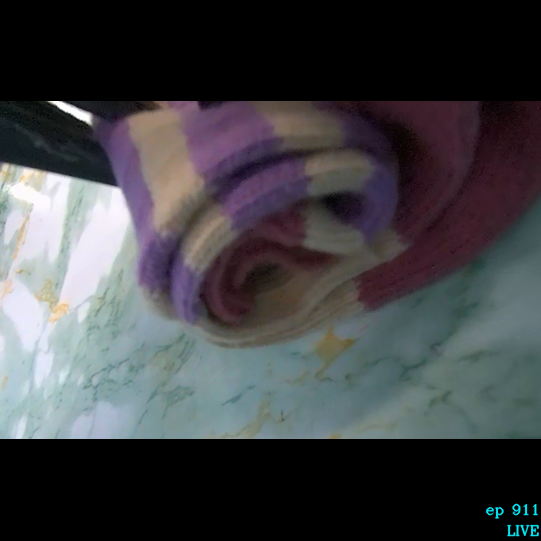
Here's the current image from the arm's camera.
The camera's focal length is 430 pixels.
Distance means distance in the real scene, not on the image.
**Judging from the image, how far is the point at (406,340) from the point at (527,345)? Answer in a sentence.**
The distance separating the point at (406,340) and the point at (527,345) is roughly 2.0 cm.

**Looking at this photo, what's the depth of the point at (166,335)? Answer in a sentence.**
The estimated depth of the point at (166,335) from the camera is 13.2 cm.

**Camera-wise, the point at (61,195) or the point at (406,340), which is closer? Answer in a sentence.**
From the camera's viewpoint, the closer of the point at (61,195) and the point at (406,340) is the point at (406,340).

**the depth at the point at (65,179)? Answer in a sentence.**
The picture puts the point at (65,179) at a depth of 20.4 cm.

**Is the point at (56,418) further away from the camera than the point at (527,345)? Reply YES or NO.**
YES

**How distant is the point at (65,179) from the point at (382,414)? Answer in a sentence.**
As the crow flies, the point at (382,414) to the point at (65,179) is 18.2 cm.

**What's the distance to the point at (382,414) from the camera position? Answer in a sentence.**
Judging by eye, the point at (382,414) is 8.4 cm from the camera.

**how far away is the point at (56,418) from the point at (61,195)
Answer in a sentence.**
The straight-line distance between the point at (61,195) and the point at (56,418) is 9.9 cm.

